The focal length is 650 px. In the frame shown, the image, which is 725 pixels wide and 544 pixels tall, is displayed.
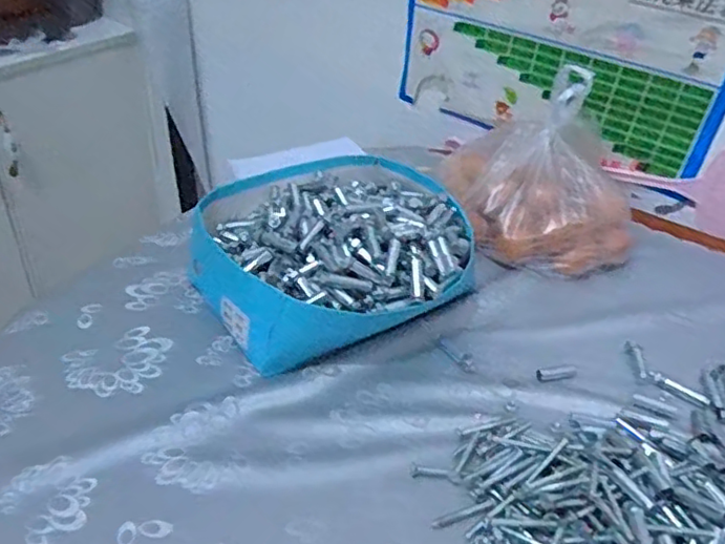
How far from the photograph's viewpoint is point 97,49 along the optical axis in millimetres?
1251

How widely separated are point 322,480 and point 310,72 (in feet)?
3.74

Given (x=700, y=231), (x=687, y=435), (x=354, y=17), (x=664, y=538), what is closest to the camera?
(x=664, y=538)

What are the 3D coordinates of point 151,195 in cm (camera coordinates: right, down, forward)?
(-47.5, -17.1, 143.8)

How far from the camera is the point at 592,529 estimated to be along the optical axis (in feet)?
1.65

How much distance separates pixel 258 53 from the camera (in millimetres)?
1435

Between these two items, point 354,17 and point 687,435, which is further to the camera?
point 354,17

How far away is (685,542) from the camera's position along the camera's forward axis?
48.7 centimetres

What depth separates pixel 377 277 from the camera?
62.1cm

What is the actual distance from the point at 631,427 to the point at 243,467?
348mm

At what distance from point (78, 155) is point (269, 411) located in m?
0.94

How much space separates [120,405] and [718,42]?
77.9 centimetres

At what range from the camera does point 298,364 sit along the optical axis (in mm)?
632

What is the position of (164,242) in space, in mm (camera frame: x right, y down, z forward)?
(-246, -37, 793)

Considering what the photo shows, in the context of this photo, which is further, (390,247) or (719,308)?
(719,308)

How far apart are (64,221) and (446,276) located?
1012mm

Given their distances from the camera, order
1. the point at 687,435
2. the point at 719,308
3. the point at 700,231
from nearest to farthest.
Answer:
the point at 687,435 < the point at 719,308 < the point at 700,231

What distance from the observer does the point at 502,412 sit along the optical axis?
0.61 m

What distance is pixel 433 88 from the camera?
1052mm

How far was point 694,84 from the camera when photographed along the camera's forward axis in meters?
0.83

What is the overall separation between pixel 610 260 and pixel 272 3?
0.95m

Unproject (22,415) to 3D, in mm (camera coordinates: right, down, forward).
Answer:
(-310, 131, 575)

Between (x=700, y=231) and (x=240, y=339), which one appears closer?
(x=240, y=339)
